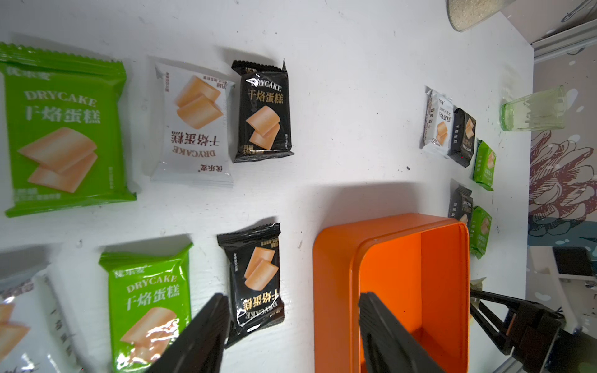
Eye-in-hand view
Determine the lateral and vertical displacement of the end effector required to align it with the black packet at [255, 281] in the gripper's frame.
left 3.3 centimetres, down 5.4 centimetres
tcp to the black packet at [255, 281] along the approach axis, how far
5.4 centimetres
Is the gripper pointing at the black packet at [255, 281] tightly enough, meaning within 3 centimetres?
no
